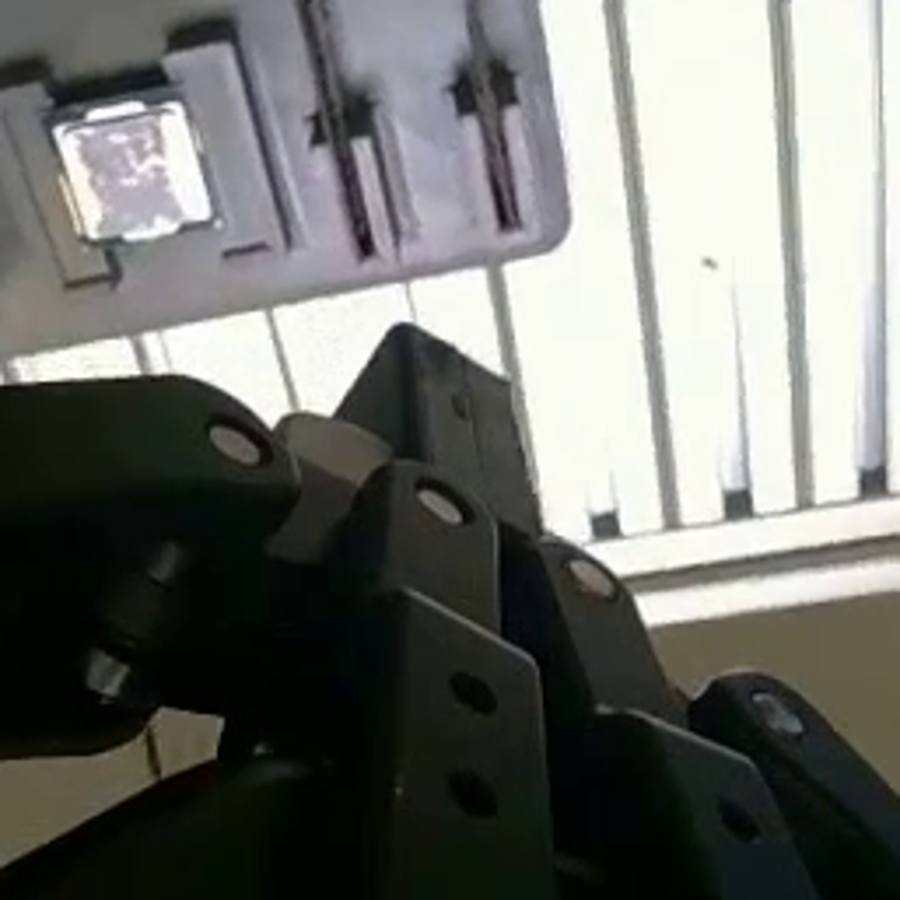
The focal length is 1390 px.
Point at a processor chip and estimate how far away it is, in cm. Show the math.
Location: (131, 169)
Opposite edges: (116, 102), (148, 238)
Size in pixels = √((148 − 116)² + (238 − 102)²) = 140 px
Actual size ≈ 3.4 cm
Depth = focal length × actual size ÷ size in pixels = 1390 × 3.4 ÷ 140 = 33.8 cm
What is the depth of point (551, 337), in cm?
38.6
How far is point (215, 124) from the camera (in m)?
0.338
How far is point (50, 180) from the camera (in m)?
0.345
